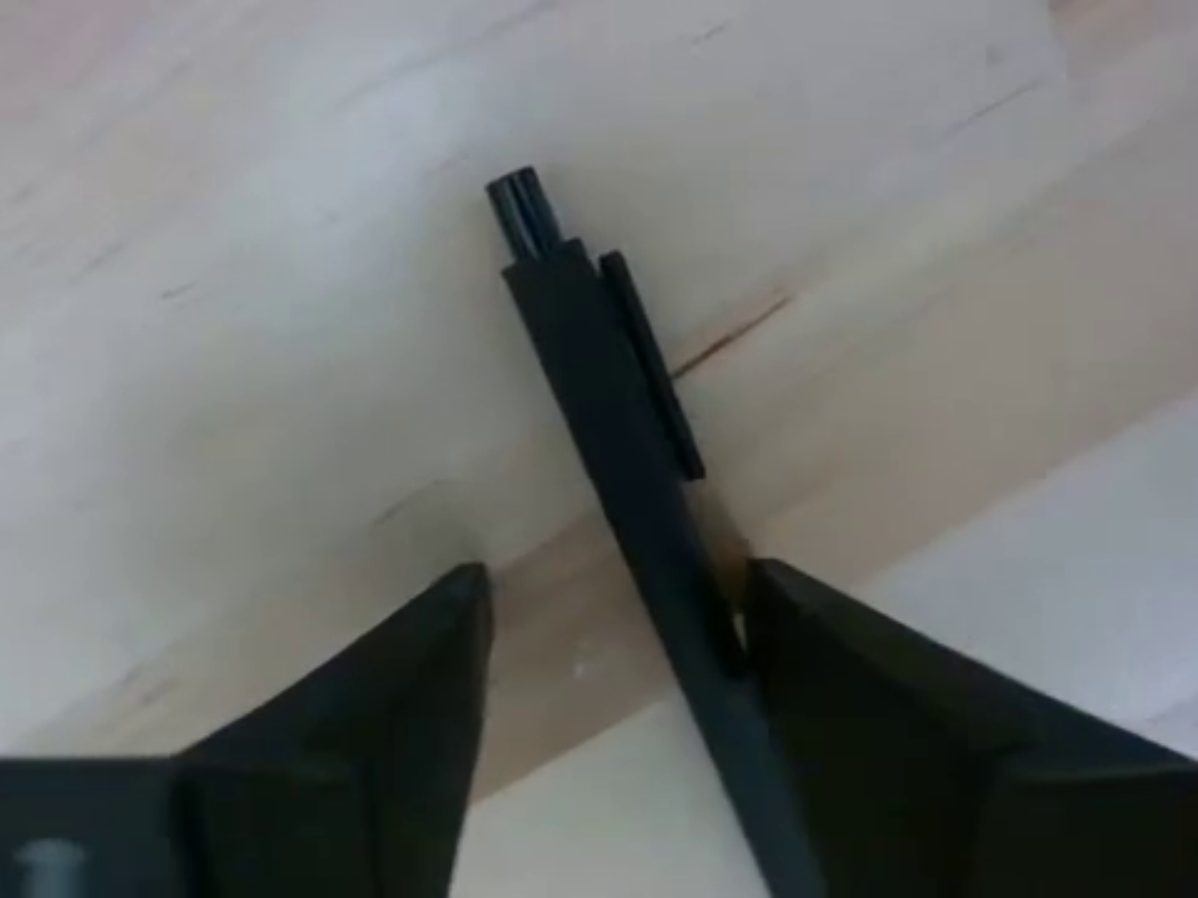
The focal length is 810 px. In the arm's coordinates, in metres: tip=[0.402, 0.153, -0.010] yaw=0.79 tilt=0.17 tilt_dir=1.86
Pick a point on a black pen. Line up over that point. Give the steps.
Black pen: pixel (610, 427)
Where the gripper would land: (611, 599)
Offset right in the picture ~ -0.002 m
Offset up in the picture ~ 0.025 m
Picture right, in the arm's axes = (cos(yaw), sin(yaw)) = (cos(0.79), sin(0.79)) = (0.704, 0.710)
Picture up, in the arm's axes = (-sin(yaw), cos(yaw)) = (-0.710, 0.704)
Move = offset right * picture right + offset up * picture up = -0.002 * (0.704, 0.710) + 0.025 * (-0.710, 0.704) = (-0.019, 0.016) m
Goal = tip + move = (0.402, 0.153) + (-0.019, 0.016) = (0.383, 0.169) m
Distance to move = sqrt((-0.019)**2 + 0.016**2) = 0.025 m
Already lined up (within 0.02 m)? 0.025 >= 0.02, so no
